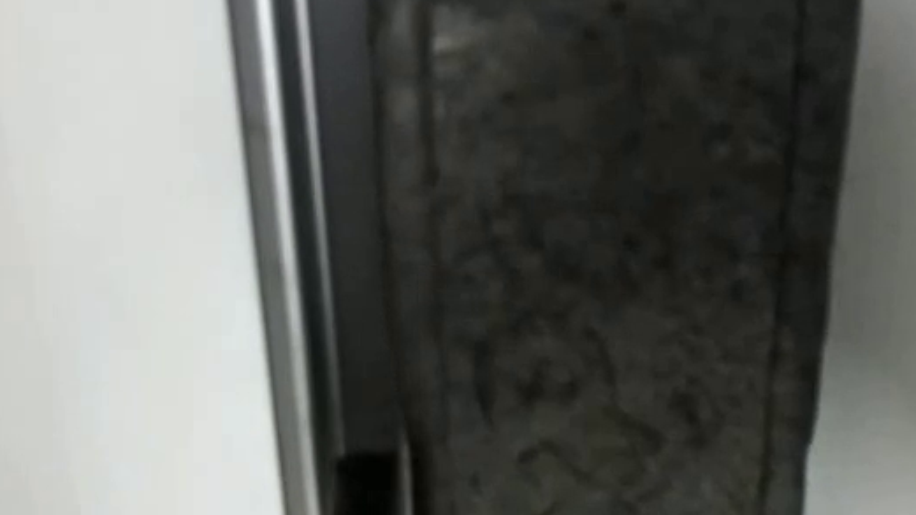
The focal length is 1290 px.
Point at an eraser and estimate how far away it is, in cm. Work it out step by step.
Position in the image: (614, 261)
Endpoints: (396, 342), (818, 342)
Size in pixels = 818 - 396 = 422 px
Real size ≈ 4.7 cm
Depth = focal length · real size / size in pixels = 1290 · 4.7 / 422 = 14.4 cm
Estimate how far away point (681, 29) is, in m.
0.127
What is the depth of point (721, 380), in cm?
14.4
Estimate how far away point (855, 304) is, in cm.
18.0
